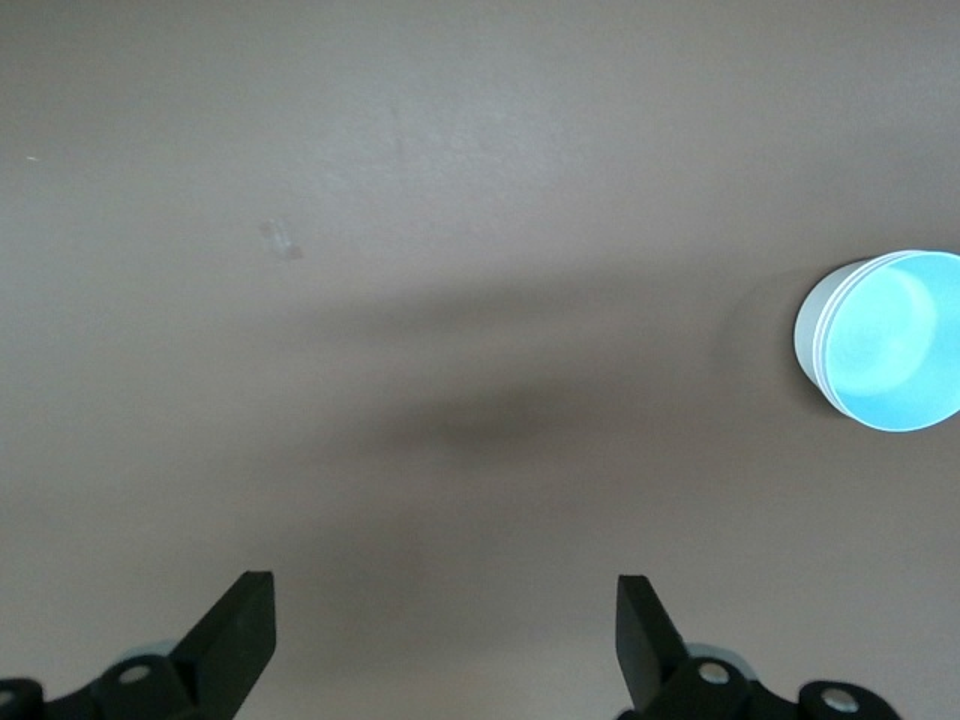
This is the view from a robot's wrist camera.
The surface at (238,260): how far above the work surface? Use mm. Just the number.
0
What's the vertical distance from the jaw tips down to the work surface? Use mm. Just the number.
261
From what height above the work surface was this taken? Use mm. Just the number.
403
